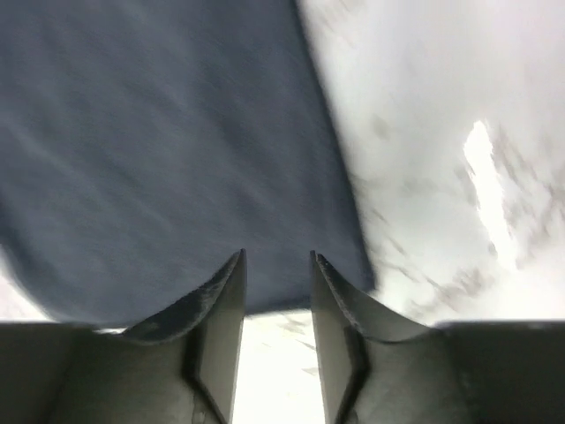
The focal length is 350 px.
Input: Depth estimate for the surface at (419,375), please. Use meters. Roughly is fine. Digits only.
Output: 0.05
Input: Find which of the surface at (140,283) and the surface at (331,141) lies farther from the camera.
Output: surface at (140,283)
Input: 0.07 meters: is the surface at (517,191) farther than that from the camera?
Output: yep
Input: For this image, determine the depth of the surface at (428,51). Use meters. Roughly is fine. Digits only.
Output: 0.14
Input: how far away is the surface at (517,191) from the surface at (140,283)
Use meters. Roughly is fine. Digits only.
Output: 0.24
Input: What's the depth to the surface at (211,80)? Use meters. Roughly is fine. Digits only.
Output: 0.19
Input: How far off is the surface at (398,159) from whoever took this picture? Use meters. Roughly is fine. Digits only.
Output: 0.16
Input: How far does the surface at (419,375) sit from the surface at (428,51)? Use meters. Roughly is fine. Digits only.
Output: 0.14
